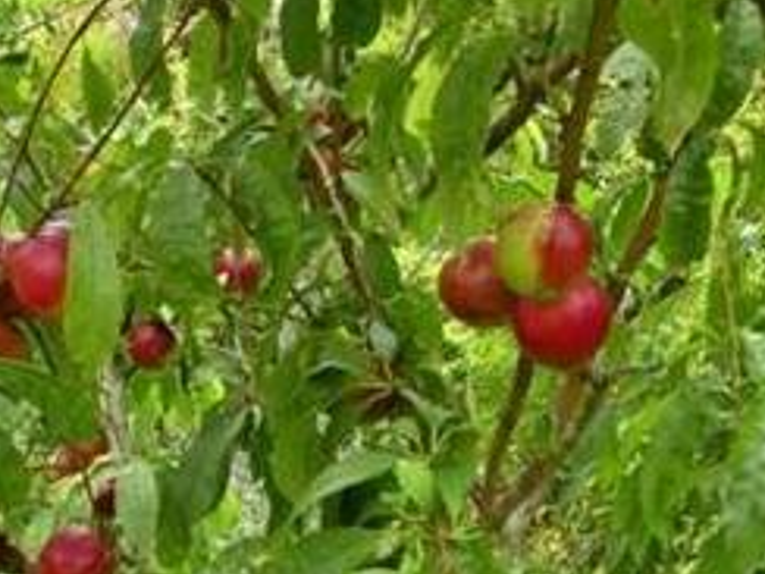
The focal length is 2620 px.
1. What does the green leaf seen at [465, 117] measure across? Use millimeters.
It measures about 32 millimeters.
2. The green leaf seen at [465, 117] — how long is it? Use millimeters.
Estimated 115 millimeters.
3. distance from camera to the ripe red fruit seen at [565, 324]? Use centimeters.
157.0 centimeters from the camera.
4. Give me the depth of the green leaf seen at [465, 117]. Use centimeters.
Somewhere near 153.0 centimeters.
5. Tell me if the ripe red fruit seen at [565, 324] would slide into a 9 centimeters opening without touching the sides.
Yes
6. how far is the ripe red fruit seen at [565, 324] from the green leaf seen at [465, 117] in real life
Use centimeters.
13.8 centimeters or so.
